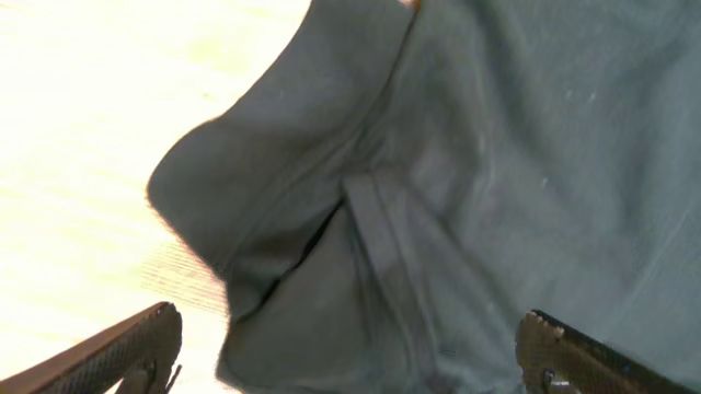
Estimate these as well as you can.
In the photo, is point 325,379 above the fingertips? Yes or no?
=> No
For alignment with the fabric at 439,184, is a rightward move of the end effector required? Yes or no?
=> Yes
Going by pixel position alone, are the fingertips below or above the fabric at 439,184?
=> Below
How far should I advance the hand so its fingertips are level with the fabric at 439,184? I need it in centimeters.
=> About 11.8 cm
